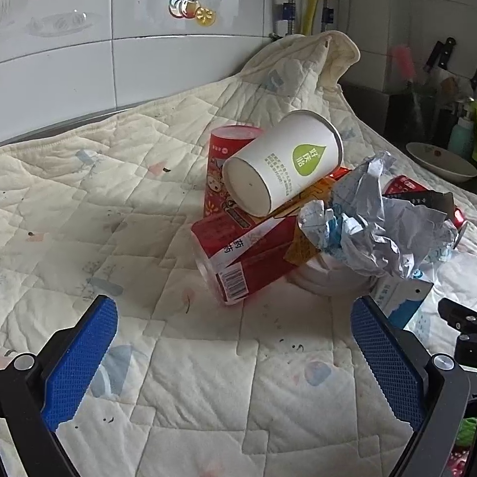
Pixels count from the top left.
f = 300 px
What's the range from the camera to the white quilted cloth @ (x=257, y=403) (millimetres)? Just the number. 179
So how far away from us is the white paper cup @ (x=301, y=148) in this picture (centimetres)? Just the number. 22.3
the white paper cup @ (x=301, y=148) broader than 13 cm nope
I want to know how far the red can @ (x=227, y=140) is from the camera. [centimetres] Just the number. 28.0
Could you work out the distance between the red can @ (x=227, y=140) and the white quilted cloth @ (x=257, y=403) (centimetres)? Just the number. 22.5
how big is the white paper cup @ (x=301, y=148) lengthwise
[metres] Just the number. 0.103
